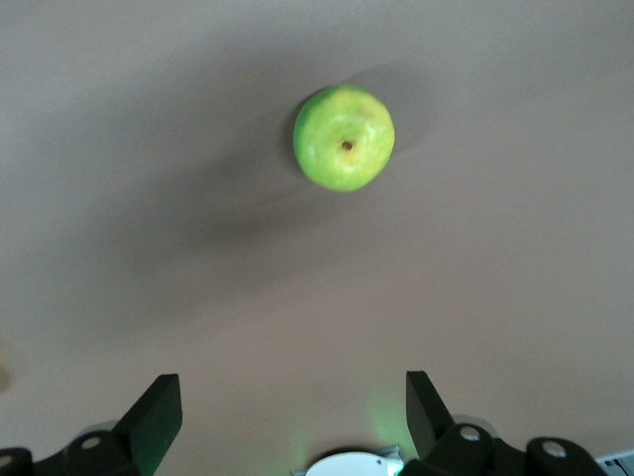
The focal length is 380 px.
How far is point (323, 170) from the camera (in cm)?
29.2
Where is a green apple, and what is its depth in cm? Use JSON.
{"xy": [343, 139], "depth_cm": 28.4}
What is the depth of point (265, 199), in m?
0.37
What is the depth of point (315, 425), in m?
0.57
